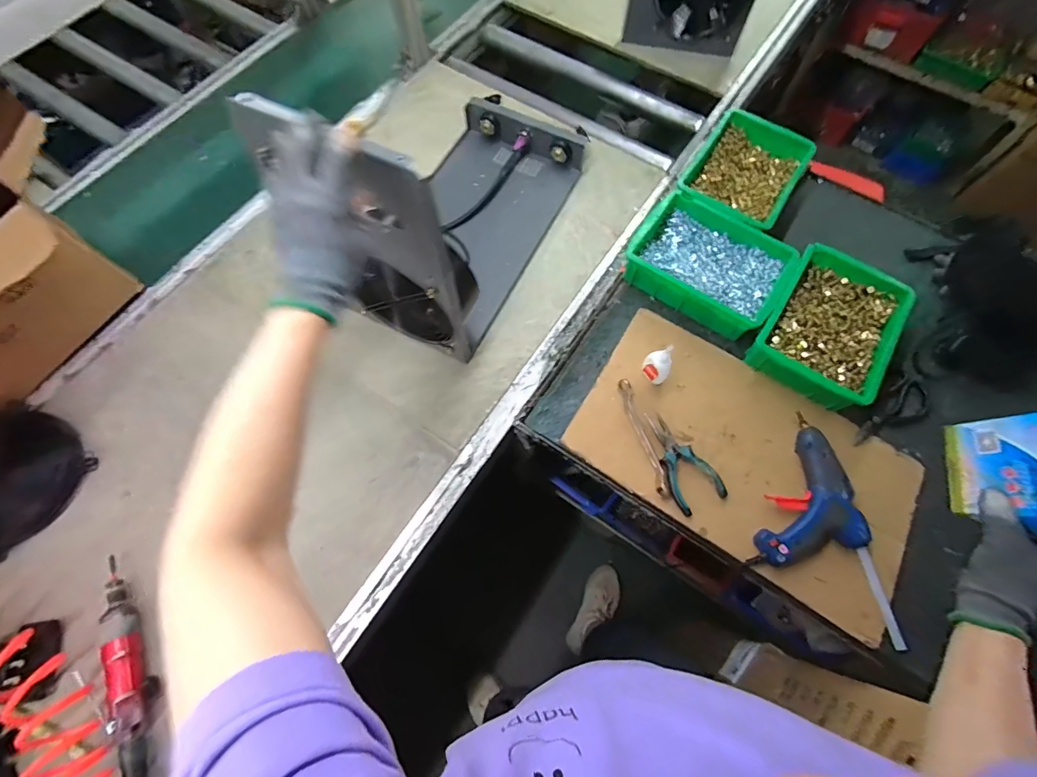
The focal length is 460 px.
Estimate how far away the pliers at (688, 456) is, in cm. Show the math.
Opposite edges: (649, 418), (726, 498)
Physical size across the view ~ 16.4 cm
Size in the image = sqrt((726 - 649)**2 + (498 - 418)**2) = 111 px
Depth = focal length * physical size / size in the image = 460 * 16.4 / 111 = 68.0 cm
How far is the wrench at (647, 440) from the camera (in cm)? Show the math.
Opposite edges: (621, 379), (669, 498)
Physical size across the view ~ 19.5 cm
Size in the image = sqrt((669 - 621)**2 + (498 - 379)**2) = 128 px
Depth = focal length * physical size / size in the image = 460 * 19.5 / 128 = 70.1 cm
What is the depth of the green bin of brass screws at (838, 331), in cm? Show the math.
Opposite edges: (863, 263), (801, 394)
Physical size across the view ~ 23.3 cm
Size in the image = sqrt((863 - 801)**2 + (394 - 263)**2) = 145 px
Depth = focal length * physical size / size in the image = 460 * 23.3 / 145 = 73.9 cm
